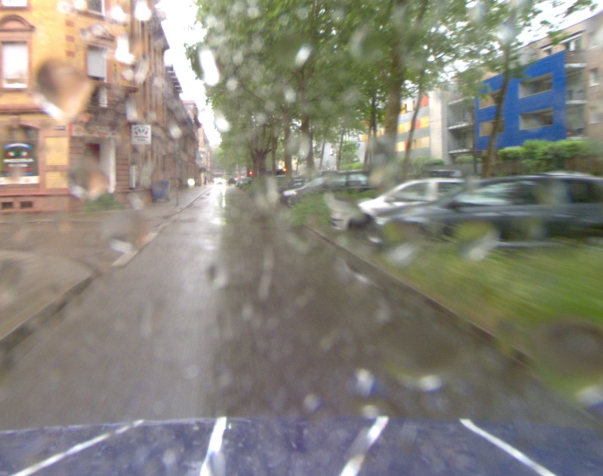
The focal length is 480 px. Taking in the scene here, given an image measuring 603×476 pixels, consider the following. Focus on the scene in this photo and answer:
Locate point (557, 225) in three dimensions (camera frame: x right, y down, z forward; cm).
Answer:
(372, -26, 797)

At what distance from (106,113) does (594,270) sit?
54.7 feet

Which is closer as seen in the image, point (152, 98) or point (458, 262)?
point (458, 262)

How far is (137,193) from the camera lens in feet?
72.7

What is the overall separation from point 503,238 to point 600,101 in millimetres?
36435

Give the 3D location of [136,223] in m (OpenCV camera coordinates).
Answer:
(-6.00, -0.50, 16.31)

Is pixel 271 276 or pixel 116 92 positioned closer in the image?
pixel 271 276

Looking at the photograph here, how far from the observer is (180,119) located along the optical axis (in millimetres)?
45602

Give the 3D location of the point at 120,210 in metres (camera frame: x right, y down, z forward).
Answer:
(-7.89, -1.18, 19.42)

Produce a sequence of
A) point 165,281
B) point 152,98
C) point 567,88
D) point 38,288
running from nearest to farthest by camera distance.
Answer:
point 38,288, point 165,281, point 152,98, point 567,88

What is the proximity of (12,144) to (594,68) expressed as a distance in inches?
1573

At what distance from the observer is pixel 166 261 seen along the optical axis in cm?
914

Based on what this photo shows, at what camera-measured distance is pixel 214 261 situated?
11.2 meters

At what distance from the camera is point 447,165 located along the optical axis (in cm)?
5829

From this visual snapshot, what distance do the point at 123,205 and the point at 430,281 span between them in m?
16.2

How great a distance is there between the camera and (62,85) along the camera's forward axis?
17247 millimetres

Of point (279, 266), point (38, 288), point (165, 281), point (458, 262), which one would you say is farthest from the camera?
point (279, 266)

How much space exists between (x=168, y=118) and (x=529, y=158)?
27.5m

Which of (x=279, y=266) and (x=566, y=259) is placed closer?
(x=566, y=259)

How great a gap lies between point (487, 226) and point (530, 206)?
2.30ft

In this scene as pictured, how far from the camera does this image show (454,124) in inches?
2257

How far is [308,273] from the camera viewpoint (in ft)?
33.6

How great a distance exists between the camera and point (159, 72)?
102ft
